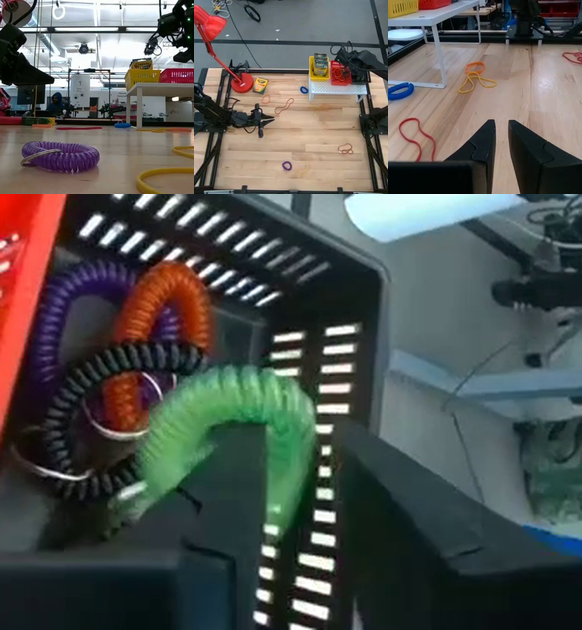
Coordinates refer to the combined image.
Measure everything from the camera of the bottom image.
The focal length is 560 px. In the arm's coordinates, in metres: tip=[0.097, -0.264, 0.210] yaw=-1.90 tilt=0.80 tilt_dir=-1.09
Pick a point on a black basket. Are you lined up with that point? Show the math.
Black basket: pixel (347, 305)
Where the gripper would land if it went straight down: (130, 442)
Error right in the image ~ 0.059 m
Error up in the image ~ 0.047 m
Image right, in the arm's axes = (cos(yaw), sin(yaw)) = (cos(-1.90), sin(-1.90)) = (-0.323, -0.946)
Image up, in the arm's axes = (-sin(yaw), cos(yaw)) = (0.946, -0.323)
Move = error right * image right + error up * image up = 0.059 * (-0.323, -0.946) + 0.047 * (0.946, -0.323) = (0.025, -0.071) m
Target = tip + move = (0.097, -0.264) + (0.025, -0.071) = (0.122, -0.335) m
Distance to move = sqrt(0.025**2 + (-0.071)**2) = 0.075 m
Lined up (within 0.02 m)? 0.075 >= 0.02, so no
